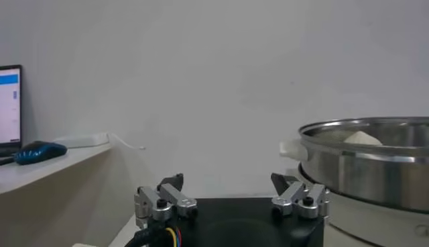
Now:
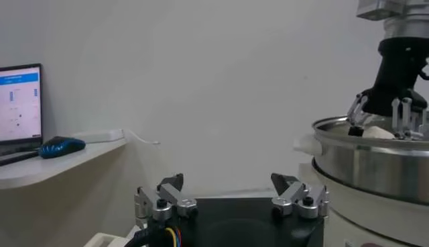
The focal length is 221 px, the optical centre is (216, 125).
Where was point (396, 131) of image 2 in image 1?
[380, 136]
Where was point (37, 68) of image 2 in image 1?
[17, 70]
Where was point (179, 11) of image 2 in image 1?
[167, 14]
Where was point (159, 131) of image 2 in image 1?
[146, 136]
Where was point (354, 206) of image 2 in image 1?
[340, 212]
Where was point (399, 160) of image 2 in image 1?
[383, 166]
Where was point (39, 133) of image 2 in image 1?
[18, 137]
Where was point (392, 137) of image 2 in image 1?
[377, 142]
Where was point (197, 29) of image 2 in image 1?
[185, 33]
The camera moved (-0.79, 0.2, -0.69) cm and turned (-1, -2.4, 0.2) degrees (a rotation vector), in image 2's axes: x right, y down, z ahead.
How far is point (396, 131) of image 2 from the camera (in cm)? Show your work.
Same point in image 1: (380, 136)
Lens distortion: small
Corrected for the turn = (380, 136) rotated by (1, 2.4, -0.2) degrees = (395, 132)
Parallax in x = 395 - 396 = -1 px, too small to triangulate
Depth ≈ 30.7 cm
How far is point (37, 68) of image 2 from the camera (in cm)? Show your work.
Same point in image 1: (17, 70)
Lens distortion: small
Corrected for the turn = (17, 70) rotated by (1, 2.4, -0.2) degrees = (32, 69)
Parallax in x = 32 - 37 = -5 px, too small to triangulate
Depth ≈ 66.1 cm
